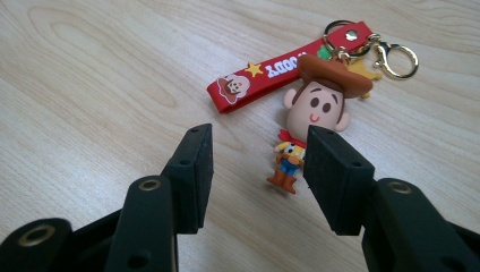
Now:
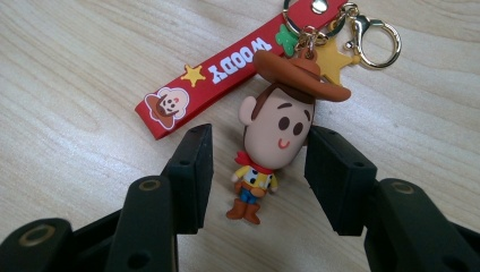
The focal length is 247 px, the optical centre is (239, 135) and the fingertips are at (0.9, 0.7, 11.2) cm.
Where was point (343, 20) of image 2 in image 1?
[369, 47]
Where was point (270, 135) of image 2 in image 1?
[304, 113]
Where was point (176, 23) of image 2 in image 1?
[239, 34]
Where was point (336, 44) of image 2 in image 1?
[365, 64]
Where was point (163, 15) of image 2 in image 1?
[228, 28]
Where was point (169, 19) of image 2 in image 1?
[233, 31]
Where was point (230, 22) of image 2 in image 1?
[282, 36]
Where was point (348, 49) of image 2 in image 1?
[376, 66]
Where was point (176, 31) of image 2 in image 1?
[238, 39]
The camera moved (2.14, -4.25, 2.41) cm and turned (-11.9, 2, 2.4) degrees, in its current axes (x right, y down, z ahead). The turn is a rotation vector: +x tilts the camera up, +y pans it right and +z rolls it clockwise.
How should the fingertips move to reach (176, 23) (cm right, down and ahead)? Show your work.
Same point in image 1: (239, 34)
Lens distortion: small
Without the rotation = (239, 34) rotated by (11.9, -2, -2.4) degrees = (224, -32)
Disparity in y = -32 - 23 = -55 px
Pixels from centre = -32 - 135 = -167 px
Depth = (focal length * move down - pixels from centre * move ahead) / disparity = (247 * (-4.25) - (-167) * 2.41) / (-55) = (-1049.75 - (-402.47)) / (-55) = -647.28 / (-55) = 11.8 cm
Right of the camera = (x - centre x) * depth / focal length = (176 - 239) * 11.8 / 247 = -3.0 cm
Down from the camera = (y - centre y) * depth / focal length = (23 - 135) * 11.8 / 247 = -5.4 cm
Offset = (right, down, depth) - fingertips = (-3.0, -5.4, 11.8) - (0.9, 0.7, 11.2) = (-3.9, -6.1, 0.6) cm
Would closing now pinch that exact spot? no
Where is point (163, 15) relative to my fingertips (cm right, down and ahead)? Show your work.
Same point in image 1: (228, 28)
Lens distortion: small
Without the rotation = (228, 28) rotated by (11.9, -2, -2.4) degrees = (211, -40)
Disparity in y = -40 - 15 = -55 px
Pixels from centre = -40 - 135 = -175 px
Depth = (focal length * move down - pixels from centre * move ahead) / disparity = (247 * (-4.25) - (-175) * 2.41) / (-55) = (-1049.75 - (-421.75)) / (-55) = -628 / (-55) = 11.4 cm
Right of the camera = (x - centre x) * depth / focal length = (163 - 239) * 11.4 / 247 = -3.5 cm
Down from the camera = (y - centre y) * depth / focal length = (15 - 135) * 11.4 / 247 = -5.5 cm
Offset = (right, down, depth) - fingertips = (-3.5, -5.5, 11.4) - (0.9, 0.7, 11.2) = (-4.4, -6.2, 0.2) cm
Would closing now pinch that exact spot? no
